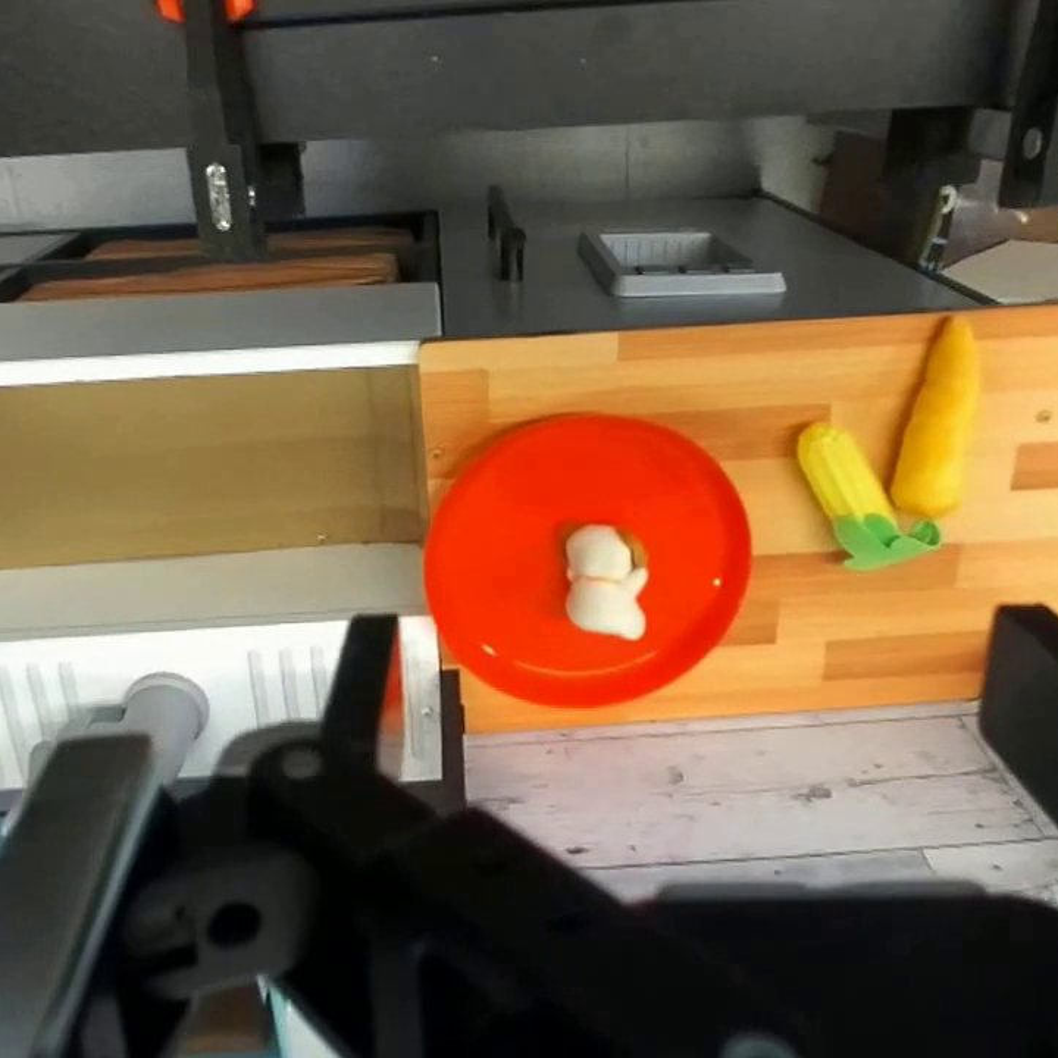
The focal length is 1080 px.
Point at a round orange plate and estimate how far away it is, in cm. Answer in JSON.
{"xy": [495, 647], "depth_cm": 64.0}
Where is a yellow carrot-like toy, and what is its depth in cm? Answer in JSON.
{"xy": [944, 418], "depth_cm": 56.6}
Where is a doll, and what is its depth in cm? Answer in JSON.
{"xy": [604, 581], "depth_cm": 58.6}
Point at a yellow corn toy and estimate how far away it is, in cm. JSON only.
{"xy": [842, 476], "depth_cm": 57.4}
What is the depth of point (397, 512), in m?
0.74
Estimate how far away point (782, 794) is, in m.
0.60
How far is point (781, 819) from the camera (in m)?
0.58
